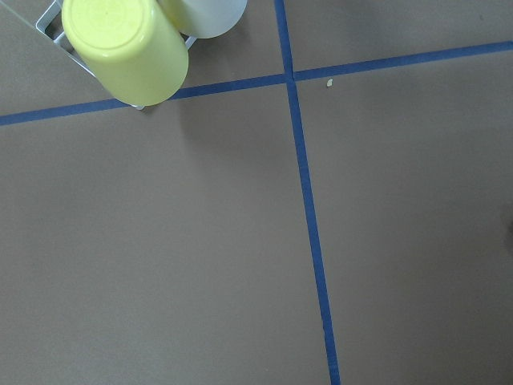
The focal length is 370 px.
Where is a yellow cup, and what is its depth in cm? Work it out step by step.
Location: (125, 39)
Edge pixels: (90, 68), (163, 14)
Apparent size = √((163 − 90)² + (68 − 14)²) = 91 px
True size ≈ 6.0 cm
Depth = focal length × true size ÷ apparent size = 370 × 6.0 ÷ 91 = 24.4 cm
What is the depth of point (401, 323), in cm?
38.4
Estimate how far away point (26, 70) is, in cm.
38.2
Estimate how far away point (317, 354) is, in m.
0.384
